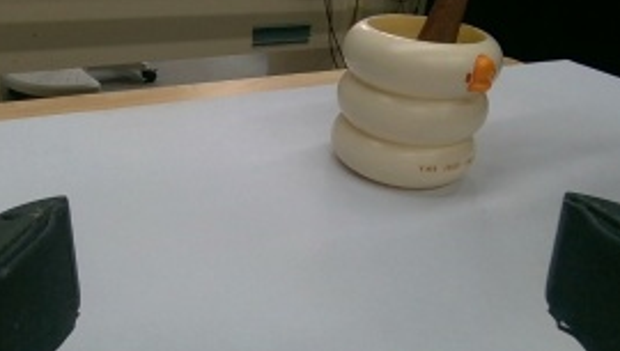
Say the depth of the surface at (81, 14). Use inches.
50.8 in, roughly.
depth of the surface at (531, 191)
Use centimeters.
The surface at (531, 191) sits about 36.2 cm away.
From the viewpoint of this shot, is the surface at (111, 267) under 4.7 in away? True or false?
false
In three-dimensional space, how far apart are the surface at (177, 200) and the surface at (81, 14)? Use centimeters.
It comes to 121.3 cm.
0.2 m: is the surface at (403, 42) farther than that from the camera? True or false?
true
